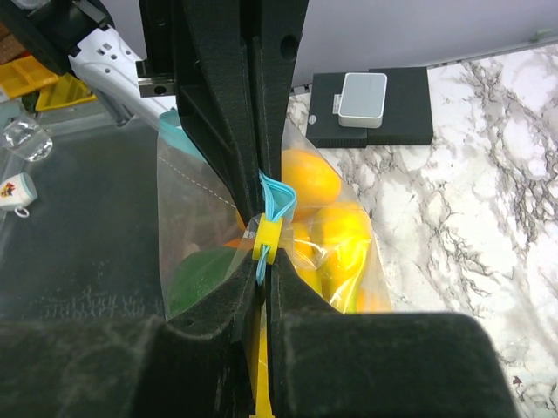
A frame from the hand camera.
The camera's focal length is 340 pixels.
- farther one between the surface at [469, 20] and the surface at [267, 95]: the surface at [469, 20]
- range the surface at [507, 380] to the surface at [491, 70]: 72 cm
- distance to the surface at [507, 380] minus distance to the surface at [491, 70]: -57 cm
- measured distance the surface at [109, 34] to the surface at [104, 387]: 47 cm
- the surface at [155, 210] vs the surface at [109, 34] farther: the surface at [155, 210]
